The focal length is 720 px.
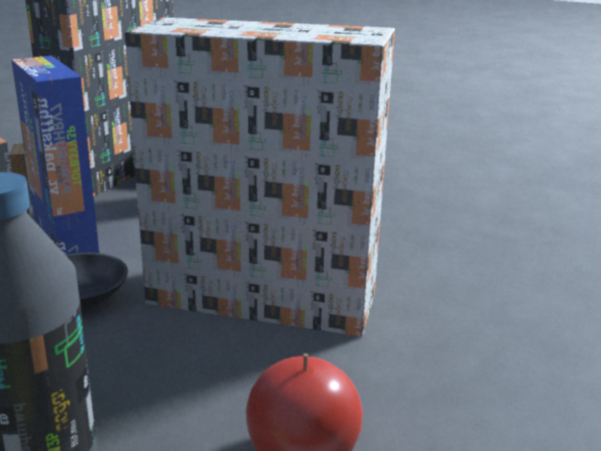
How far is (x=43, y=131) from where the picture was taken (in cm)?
56.8

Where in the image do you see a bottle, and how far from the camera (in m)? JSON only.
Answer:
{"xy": [16, 327], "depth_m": 0.340}

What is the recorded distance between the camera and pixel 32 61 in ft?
2.02

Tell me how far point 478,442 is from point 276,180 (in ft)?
0.70

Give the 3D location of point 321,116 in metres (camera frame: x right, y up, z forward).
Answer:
(0.014, 0.072, 0.481)

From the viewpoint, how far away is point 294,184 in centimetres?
50.5

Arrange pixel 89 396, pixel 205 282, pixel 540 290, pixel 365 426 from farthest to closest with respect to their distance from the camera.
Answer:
pixel 540 290
pixel 205 282
pixel 365 426
pixel 89 396

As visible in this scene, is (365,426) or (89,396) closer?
(89,396)

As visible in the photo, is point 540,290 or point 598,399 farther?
point 540,290

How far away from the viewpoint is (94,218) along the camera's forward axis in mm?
619

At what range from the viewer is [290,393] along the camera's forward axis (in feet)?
1.27

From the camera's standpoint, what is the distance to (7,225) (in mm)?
340

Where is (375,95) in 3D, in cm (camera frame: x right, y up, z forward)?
(4.8, 8.4, 46.7)

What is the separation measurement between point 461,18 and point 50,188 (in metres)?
1.61

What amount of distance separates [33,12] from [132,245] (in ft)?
0.85

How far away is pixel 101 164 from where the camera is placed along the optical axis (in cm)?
78.0

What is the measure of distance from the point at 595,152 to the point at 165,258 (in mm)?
638

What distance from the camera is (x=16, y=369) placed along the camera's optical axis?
0.35m

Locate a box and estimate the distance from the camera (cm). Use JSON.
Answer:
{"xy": [56, 152], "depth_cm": 58.0}
